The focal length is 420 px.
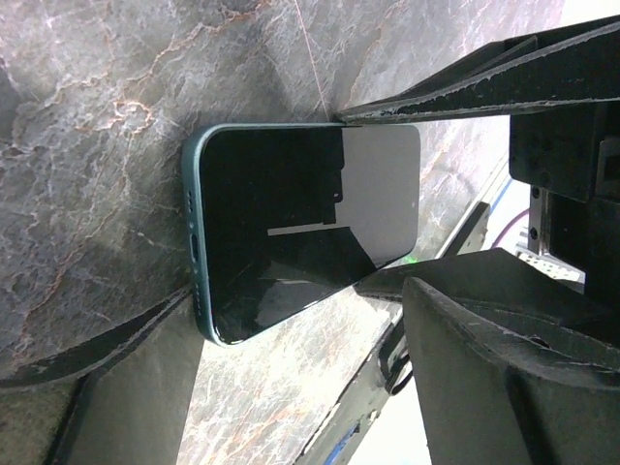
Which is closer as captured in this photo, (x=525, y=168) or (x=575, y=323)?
(x=575, y=323)

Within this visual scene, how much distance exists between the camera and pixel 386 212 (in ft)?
0.707

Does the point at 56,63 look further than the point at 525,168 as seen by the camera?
No

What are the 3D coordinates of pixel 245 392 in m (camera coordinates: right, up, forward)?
(-0.032, -0.078, 0.204)

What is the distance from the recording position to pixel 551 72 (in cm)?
12.3

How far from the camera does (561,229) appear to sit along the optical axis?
186mm

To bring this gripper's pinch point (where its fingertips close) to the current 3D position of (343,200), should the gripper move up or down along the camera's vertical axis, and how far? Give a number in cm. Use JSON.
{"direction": "up", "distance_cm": 3.3}

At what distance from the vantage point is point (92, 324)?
121mm

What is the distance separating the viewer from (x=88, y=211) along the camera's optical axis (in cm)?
10.8

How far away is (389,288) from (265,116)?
9.1cm

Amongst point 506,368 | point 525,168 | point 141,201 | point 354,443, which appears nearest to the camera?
point 506,368

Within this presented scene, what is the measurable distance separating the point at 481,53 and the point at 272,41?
0.306 ft

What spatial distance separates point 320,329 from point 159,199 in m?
0.146

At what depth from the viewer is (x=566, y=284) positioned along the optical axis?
17.4 centimetres

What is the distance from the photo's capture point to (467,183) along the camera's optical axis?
367 millimetres

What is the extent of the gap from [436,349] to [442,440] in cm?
2.1

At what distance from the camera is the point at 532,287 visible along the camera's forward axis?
168 millimetres

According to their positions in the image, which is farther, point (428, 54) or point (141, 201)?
point (428, 54)

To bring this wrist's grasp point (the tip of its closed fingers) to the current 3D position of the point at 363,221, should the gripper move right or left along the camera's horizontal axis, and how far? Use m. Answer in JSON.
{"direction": "right", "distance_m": 0.027}

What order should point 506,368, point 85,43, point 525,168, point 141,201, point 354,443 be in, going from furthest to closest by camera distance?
point 354,443 → point 525,168 → point 141,201 → point 85,43 → point 506,368

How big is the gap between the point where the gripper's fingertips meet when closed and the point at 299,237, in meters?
0.018

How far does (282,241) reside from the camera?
0.145 meters

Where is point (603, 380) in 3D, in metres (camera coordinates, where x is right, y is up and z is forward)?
(0.043, -0.022, 0.061)

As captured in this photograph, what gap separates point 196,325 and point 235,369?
6.7cm

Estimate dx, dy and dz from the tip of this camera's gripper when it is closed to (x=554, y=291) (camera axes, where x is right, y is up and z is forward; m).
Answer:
(0.098, -0.004, 0.014)

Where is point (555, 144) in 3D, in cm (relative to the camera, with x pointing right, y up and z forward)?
(9.6, 3.4, 16.3)

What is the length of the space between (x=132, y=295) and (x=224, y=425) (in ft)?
0.338
